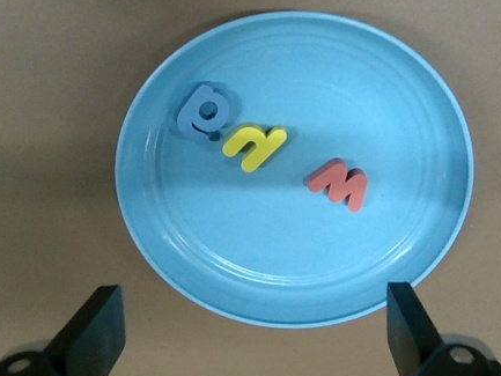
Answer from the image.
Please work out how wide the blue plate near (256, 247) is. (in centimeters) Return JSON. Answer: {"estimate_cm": 19.3}
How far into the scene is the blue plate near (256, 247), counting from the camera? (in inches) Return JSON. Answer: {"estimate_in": 11.1}
